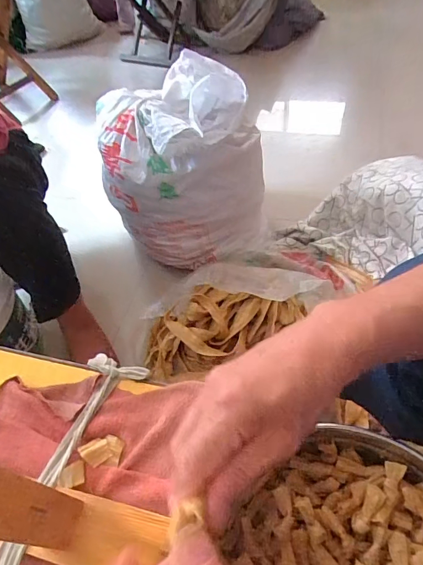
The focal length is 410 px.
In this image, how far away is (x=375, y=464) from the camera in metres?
0.460

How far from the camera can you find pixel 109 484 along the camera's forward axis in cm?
31.7

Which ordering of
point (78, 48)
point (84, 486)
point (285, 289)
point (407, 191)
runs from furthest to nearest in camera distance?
point (78, 48) → point (407, 191) → point (285, 289) → point (84, 486)

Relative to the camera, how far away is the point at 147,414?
0.353 meters

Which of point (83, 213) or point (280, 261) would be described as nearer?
point (280, 261)

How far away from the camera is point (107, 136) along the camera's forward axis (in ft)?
2.706

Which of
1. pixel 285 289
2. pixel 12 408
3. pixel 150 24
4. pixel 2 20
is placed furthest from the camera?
pixel 150 24

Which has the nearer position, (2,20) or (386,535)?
(386,535)

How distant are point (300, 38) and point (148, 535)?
234.6cm

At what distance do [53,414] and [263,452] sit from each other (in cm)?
20.1

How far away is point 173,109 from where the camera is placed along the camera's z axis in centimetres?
80.5

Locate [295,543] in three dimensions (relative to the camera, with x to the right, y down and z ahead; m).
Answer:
(0.087, 0.270, 0.420)

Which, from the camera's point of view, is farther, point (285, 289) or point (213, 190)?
point (213, 190)

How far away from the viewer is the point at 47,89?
1.729m

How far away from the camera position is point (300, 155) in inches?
56.66

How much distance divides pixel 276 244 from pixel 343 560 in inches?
26.50

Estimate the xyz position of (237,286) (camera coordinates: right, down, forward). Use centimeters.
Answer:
(5.2, 0.8, 79.9)

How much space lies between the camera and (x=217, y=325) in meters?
0.773

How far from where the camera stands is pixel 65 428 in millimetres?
351

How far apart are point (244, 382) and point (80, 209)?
67.11 inches

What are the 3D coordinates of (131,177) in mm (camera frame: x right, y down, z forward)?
(-158, -207, 803)

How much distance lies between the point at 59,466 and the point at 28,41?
8.462ft

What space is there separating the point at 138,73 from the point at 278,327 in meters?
1.713
